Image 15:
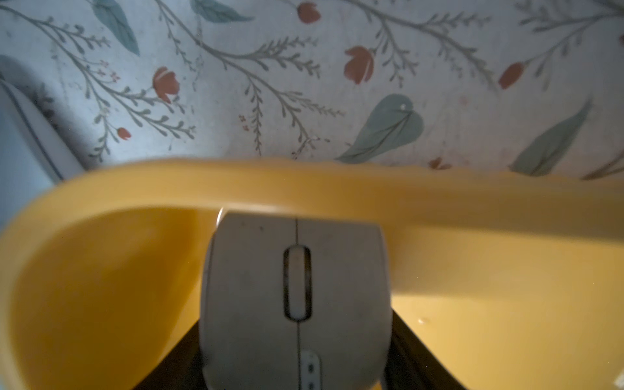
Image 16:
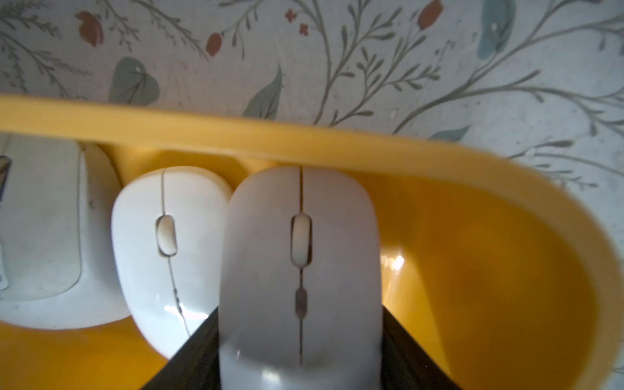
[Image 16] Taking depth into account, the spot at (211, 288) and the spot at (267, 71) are 91 millimeters apart.
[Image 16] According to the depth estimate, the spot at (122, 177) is 108 millimeters from the camera.
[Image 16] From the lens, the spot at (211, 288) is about 96 millimeters away.
